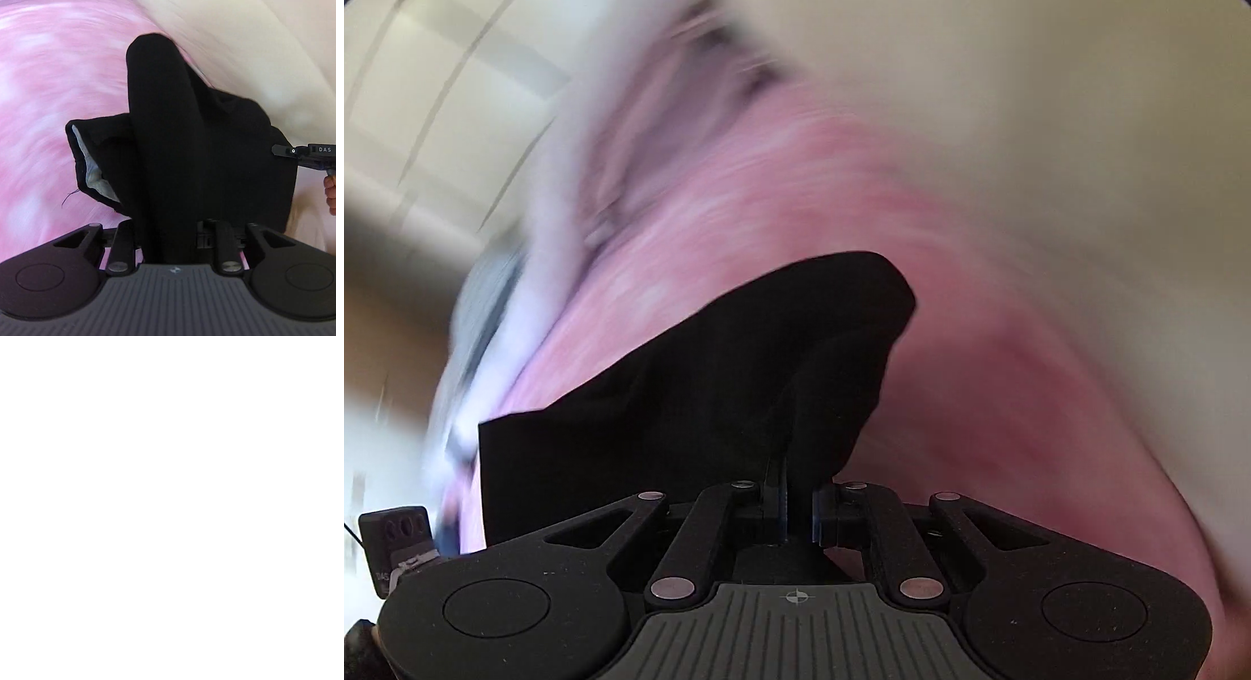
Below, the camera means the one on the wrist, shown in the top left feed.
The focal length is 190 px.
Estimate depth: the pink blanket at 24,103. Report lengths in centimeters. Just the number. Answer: 20.2
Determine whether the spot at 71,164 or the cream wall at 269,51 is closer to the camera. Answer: spot at 71,164
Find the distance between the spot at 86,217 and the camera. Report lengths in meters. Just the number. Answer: 0.206
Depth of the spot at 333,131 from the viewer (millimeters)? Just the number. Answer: 316
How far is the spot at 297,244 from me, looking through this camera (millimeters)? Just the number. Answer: 64
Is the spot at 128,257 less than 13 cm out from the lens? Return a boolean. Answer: True
